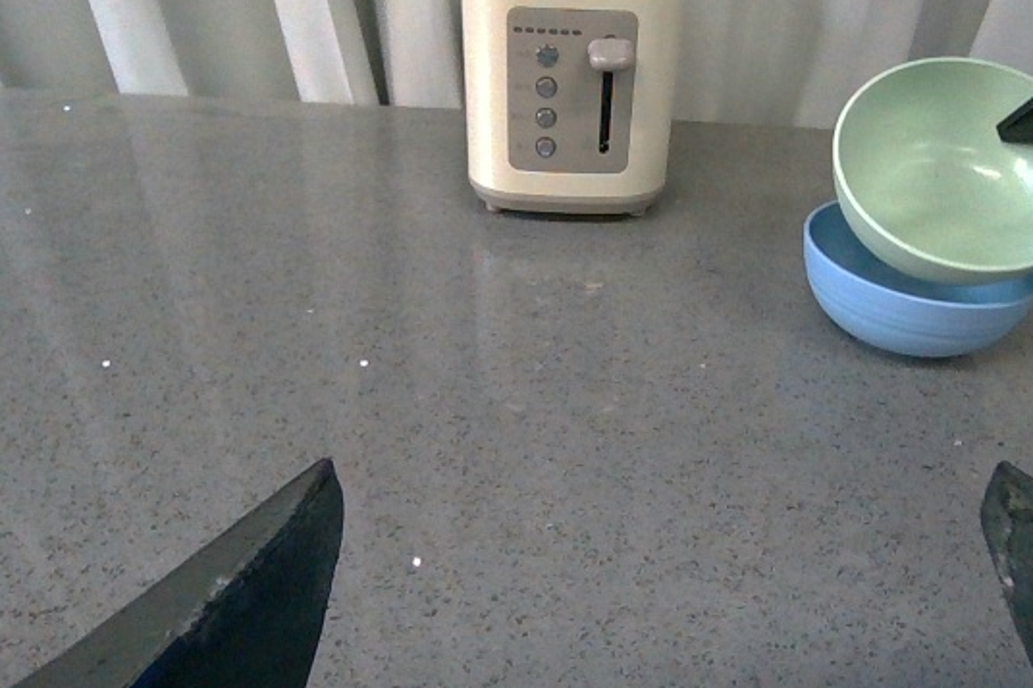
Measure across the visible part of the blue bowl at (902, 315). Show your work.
Physical size: about 11.4 cm
Edges: (806, 259), (1013, 325)
Apparent size = sqrt((1013 - 806)^2 + (325 - 259)^2) = 217 px
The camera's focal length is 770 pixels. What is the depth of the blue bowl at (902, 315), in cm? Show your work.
Depth = focal length * physical size / apparent size = 770 * 11.4 / 217 = 40.5 cm
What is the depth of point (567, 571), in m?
0.312
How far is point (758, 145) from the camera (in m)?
0.766
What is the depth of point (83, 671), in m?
0.064
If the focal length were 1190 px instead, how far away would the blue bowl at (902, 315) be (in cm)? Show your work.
Depth = focal length * physical size / apparent size = 1190 * 11.4 / 217 = 62.5 cm
